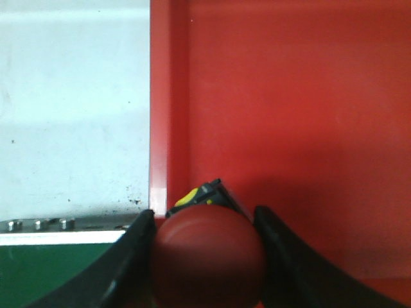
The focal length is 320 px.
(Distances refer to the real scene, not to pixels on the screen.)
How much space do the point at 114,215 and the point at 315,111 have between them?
0.531ft

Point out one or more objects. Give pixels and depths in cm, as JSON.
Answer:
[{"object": "red button", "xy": [209, 260], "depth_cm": 8.7}]

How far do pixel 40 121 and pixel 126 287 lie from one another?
202 mm

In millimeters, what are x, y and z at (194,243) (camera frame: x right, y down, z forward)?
(-2, 27, 88)

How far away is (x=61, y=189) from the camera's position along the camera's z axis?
22.9 centimetres

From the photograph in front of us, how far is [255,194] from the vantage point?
0.22 metres

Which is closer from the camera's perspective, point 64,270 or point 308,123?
point 64,270

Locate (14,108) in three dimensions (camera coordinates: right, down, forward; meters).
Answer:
(-0.141, -0.028, 0.239)

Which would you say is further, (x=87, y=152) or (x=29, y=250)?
(x=87, y=152)

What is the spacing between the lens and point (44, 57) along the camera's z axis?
245mm

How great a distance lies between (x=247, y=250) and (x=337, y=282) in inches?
1.04

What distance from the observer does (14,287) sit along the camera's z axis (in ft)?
0.50

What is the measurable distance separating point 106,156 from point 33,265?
0.302ft

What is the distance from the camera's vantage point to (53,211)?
22.7cm

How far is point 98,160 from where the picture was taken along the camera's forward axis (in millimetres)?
231

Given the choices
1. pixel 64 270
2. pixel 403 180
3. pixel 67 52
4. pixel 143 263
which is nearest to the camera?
pixel 143 263

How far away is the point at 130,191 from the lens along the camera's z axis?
22.7 centimetres

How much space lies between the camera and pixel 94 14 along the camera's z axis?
24.8 cm
